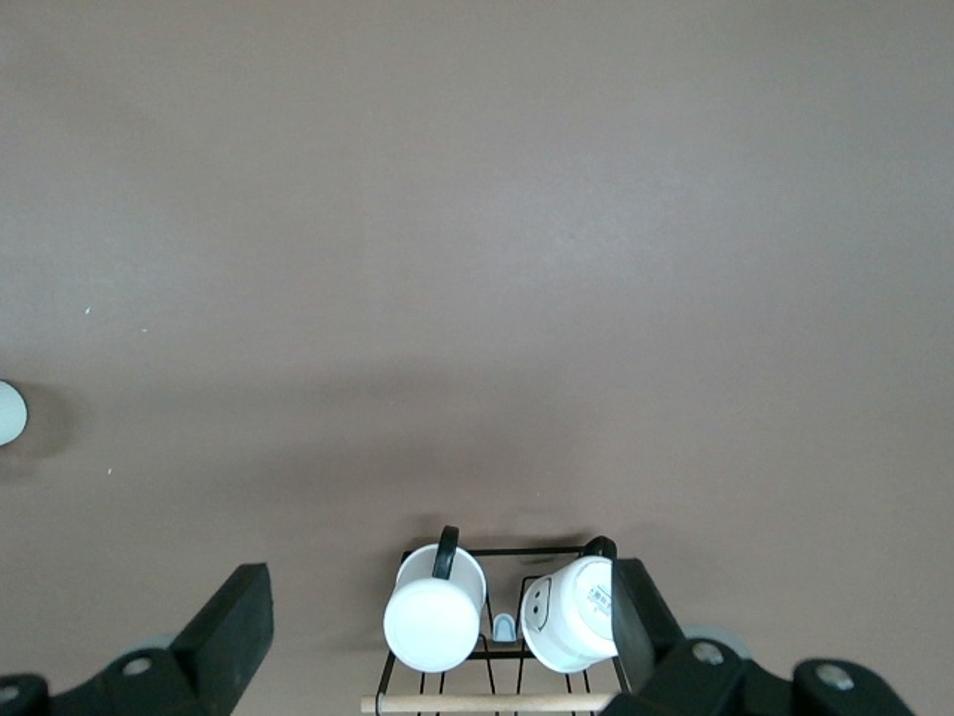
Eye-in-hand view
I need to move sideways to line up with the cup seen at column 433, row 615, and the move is 2.9 cm to the left.
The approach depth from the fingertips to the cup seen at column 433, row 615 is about 33.7 cm.
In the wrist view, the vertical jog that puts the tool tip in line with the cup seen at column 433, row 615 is 21.2 cm down.
